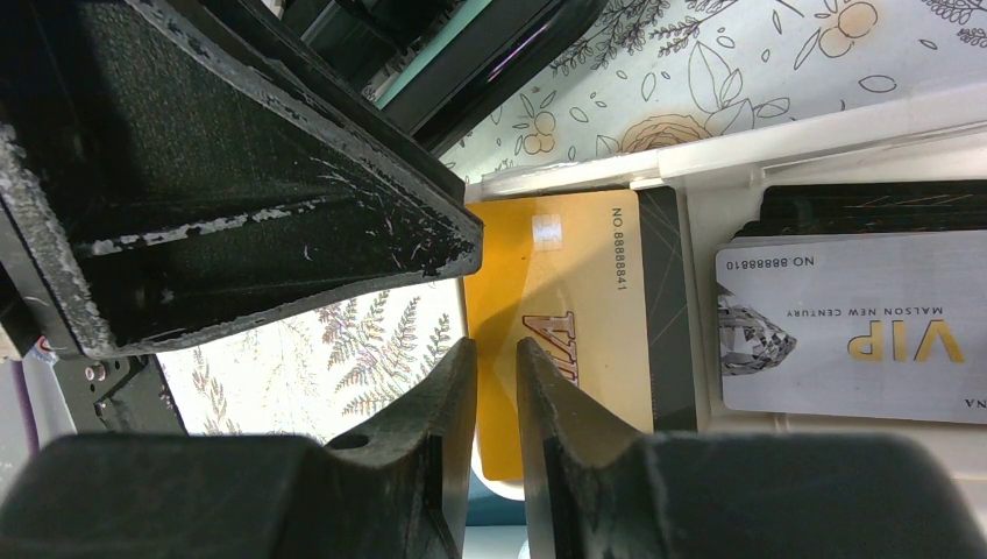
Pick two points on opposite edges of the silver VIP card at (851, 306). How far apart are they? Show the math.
Physical span ≈ 5.5 cm
Endpoints: (851, 235), (851, 415)
Apparent span = 415 - 235 = 180 px
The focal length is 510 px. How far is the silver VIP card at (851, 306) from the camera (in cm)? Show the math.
Depth = focal length * physical span / apparent span = 510 * 5.5 / 180 = 15.6 cm
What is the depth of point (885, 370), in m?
0.148
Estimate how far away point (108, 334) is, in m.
0.094
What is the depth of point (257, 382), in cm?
29.6
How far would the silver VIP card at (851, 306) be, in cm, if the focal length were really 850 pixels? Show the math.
Depth = focal length * physical span / apparent span = 850 * 5.5 / 180 = 26.0 cm
